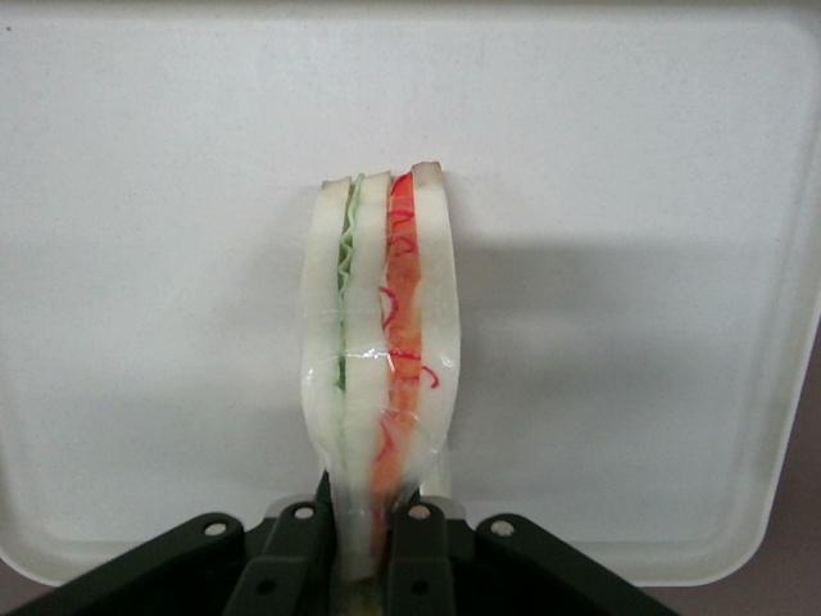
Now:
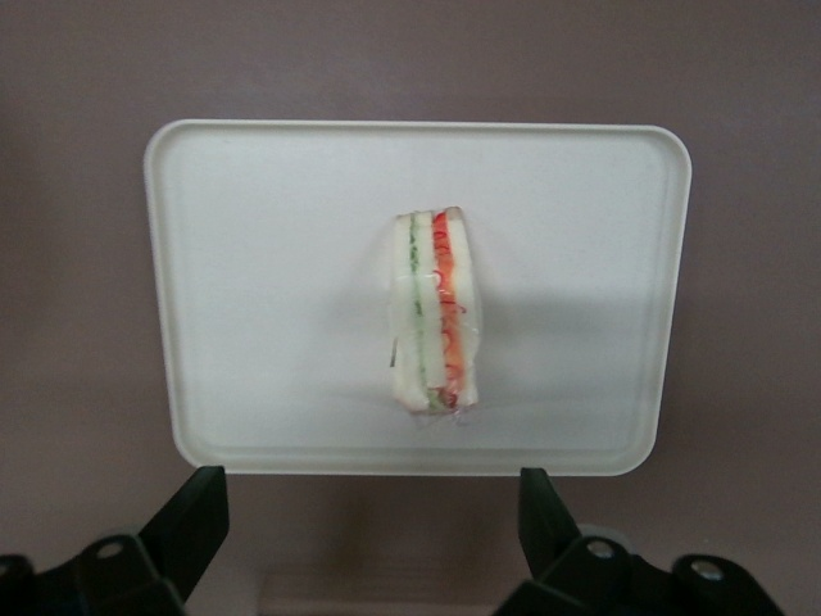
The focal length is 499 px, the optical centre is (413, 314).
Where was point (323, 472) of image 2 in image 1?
hidden
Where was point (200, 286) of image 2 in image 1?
[5, 294]
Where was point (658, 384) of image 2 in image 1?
[773, 446]
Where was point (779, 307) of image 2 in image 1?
out of view
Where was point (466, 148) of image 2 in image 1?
[455, 39]
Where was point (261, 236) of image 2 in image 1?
[98, 207]
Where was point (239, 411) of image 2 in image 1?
[96, 488]
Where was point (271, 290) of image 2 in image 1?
[126, 299]
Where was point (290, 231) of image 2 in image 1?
[148, 197]
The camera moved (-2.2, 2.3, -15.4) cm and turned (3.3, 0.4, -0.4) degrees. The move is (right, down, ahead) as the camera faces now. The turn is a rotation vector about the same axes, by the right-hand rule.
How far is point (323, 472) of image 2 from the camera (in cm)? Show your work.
Match in image 1: hidden, so can't triangulate
Depth ≈ 40.4 cm
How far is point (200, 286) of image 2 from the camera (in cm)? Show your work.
Match in image 1: (5, 294)
Lens distortion: small
With the camera's turn undone = (5, 294) rotated by (-3.3, -0.4, 0.4) degrees = (0, 320)
Disparity in x = 0 − 200 = -200 px
Pixels from centre = 0 − 413 = -413 px
Depth = (focal length × move right − pixels from centre × move ahead) ÷ disparity = (499 × (-2.2) − (-413) × (-15.4)) ÷ (-200) = (-1097.8 − 6360.2) ÷ (-200) = -7458 ÷ (-200) = 37.3 cm
